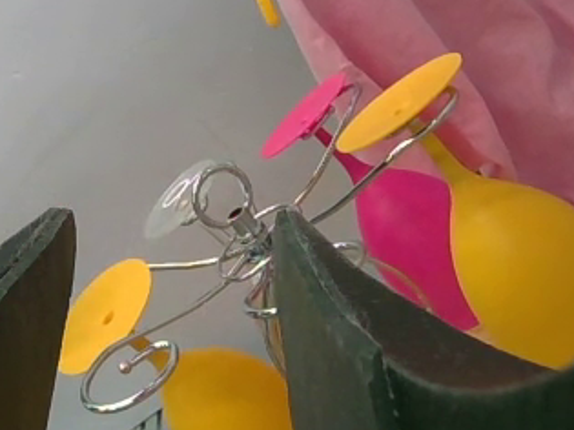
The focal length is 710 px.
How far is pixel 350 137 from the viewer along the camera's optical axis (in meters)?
0.37

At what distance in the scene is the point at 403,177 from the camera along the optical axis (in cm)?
46.3

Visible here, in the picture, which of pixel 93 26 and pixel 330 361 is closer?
pixel 330 361

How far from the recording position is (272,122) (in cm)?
87.3

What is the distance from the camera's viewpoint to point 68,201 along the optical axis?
871 millimetres

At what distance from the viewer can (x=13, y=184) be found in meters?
0.85

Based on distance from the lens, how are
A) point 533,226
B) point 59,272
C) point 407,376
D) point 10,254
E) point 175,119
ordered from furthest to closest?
point 175,119, point 533,226, point 59,272, point 10,254, point 407,376

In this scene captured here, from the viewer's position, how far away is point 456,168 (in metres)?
0.37

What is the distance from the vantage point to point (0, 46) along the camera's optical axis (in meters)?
0.79

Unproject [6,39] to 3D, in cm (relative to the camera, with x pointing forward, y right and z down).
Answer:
(78.3, -32.9, -20.5)

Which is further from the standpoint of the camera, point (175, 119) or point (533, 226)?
point (175, 119)

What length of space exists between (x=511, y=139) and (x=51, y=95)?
51.2 cm

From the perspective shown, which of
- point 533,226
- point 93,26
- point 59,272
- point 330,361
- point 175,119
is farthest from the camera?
point 175,119

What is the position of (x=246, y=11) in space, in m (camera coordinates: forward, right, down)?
(0.815, -0.047, -0.239)

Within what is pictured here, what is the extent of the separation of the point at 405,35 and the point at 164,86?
35.9 centimetres

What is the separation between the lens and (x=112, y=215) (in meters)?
0.89

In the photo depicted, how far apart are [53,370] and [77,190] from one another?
77.1 centimetres

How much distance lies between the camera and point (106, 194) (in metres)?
0.88

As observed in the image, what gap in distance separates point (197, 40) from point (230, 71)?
55 mm

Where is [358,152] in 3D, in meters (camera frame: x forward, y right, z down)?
(0.356, 0.034, -0.032)

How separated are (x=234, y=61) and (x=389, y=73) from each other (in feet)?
1.02

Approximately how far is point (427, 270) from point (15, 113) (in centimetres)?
57.2

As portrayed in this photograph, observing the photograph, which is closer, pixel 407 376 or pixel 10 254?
pixel 407 376
